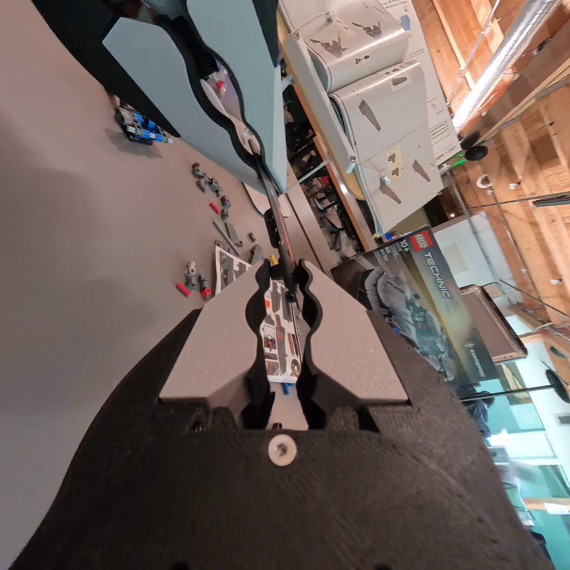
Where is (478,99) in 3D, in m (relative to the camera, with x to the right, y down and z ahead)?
(2.862, -2.744, 3.534)

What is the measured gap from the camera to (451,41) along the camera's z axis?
13.940 feet

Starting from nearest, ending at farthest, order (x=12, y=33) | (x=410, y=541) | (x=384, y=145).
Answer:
(x=410, y=541)
(x=12, y=33)
(x=384, y=145)

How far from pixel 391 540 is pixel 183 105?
164 mm

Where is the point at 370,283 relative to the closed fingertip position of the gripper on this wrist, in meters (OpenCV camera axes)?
(0.227, 0.011, 0.482)

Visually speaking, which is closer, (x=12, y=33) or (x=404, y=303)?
(x=12, y=33)

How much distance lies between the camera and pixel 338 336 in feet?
0.268

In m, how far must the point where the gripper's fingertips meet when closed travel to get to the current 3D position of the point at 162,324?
0.125

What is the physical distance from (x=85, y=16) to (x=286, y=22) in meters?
0.401

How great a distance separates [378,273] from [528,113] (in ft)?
18.724

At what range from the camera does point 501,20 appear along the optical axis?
3149 millimetres

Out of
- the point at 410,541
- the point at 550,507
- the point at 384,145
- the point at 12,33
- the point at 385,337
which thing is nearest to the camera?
the point at 410,541

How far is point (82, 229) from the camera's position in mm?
179

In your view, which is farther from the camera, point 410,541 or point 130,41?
point 130,41

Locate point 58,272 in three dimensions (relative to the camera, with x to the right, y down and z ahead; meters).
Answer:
(-0.149, -0.008, 0.157)

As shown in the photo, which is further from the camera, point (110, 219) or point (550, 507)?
point (550, 507)

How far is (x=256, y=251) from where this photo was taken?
0.350 m

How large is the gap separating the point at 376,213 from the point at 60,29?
431mm

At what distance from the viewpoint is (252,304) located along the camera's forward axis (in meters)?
0.098

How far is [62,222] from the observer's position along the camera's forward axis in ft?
0.556

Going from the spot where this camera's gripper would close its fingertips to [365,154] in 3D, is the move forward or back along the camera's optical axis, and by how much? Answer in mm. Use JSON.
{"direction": "forward", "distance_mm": 258}

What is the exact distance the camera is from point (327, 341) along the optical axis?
0.262 feet

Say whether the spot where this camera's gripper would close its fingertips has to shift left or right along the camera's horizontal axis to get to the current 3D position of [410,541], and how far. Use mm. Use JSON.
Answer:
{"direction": "right", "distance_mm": 20}

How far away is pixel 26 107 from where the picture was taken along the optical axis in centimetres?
17.8

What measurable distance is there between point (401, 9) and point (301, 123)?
1470mm

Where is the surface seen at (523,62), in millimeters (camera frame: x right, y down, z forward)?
(2997, -2795, 3004)

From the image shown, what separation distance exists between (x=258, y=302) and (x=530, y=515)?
7.012 metres
